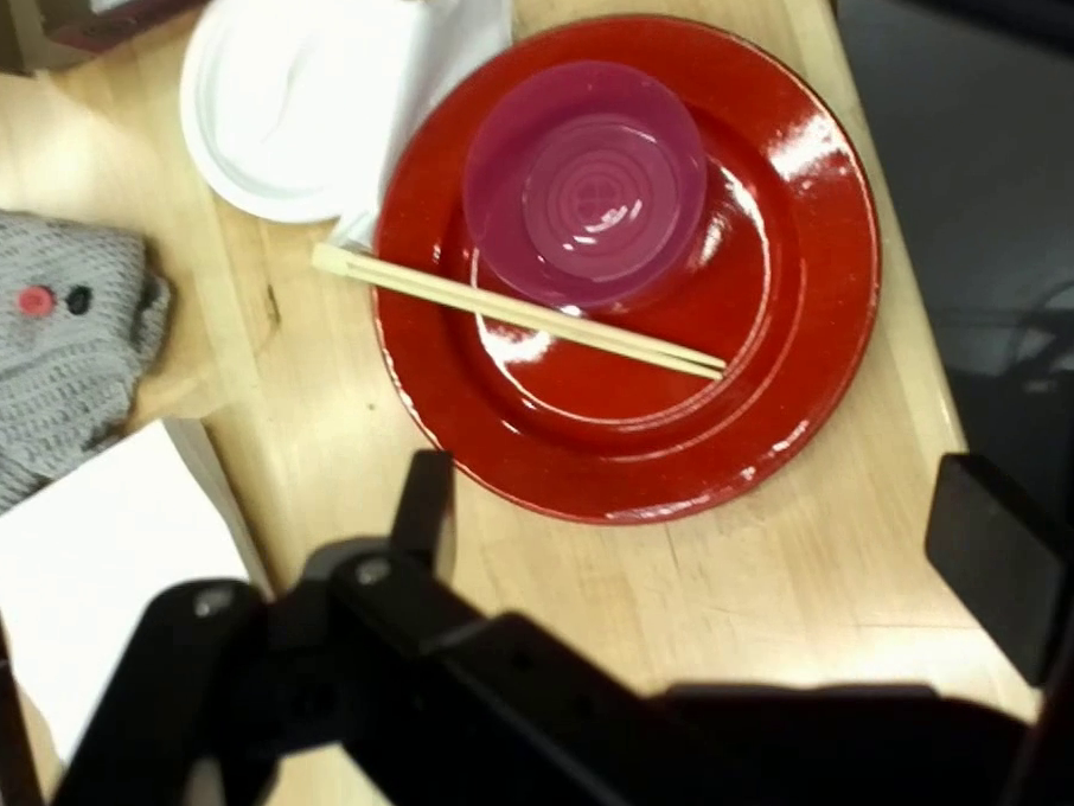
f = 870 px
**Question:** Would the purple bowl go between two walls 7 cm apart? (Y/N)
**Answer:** N.

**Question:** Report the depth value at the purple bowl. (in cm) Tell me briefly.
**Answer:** The purple bowl sits 45.4 cm from the camera.

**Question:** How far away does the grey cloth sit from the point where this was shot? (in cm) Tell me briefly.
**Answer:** In this image, the depth of the grey cloth is roughly 52.7 cm.

